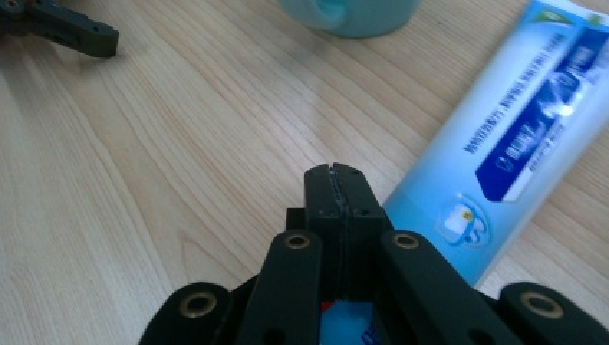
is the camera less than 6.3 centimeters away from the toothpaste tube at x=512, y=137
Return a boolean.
false
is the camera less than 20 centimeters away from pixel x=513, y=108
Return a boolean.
true
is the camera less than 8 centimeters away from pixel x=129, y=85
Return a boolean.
false
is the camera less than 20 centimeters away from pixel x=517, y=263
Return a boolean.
true
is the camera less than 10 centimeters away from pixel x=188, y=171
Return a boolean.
false
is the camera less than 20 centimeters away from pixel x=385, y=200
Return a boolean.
true
